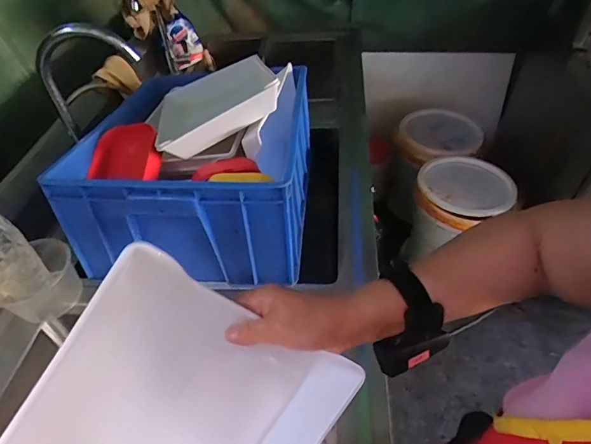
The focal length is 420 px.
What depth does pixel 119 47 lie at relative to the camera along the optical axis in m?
0.766

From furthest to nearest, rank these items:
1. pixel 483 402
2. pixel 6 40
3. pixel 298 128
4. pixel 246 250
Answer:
pixel 483 402
pixel 6 40
pixel 298 128
pixel 246 250

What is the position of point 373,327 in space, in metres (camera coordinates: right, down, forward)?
(0.068, 0.091, 0.360)

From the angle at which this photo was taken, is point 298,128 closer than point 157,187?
No

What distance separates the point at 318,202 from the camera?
1.274 meters

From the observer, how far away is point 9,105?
1192 mm

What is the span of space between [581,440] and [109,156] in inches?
32.03

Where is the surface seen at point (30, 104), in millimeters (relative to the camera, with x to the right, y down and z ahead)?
(-793, -352, 1247)

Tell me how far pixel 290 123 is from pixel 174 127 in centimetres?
27.8

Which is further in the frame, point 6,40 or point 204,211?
point 6,40

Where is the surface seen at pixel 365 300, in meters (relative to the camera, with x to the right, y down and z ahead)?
(0.062, 0.070, 0.370)

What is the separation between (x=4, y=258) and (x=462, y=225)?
1.361 m

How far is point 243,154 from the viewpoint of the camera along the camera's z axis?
2.545 ft

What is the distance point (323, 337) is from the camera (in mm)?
351

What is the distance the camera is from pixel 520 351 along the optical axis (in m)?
1.555

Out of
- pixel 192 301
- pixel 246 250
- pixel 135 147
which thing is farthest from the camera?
pixel 135 147

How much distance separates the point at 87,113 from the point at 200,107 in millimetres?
292

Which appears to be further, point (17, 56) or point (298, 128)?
point (17, 56)

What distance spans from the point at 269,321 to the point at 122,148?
1.951 ft

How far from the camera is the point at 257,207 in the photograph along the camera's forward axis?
638 millimetres

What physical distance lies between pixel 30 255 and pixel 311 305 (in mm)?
570

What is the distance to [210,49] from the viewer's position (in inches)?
60.65

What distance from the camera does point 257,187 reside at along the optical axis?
1.985ft
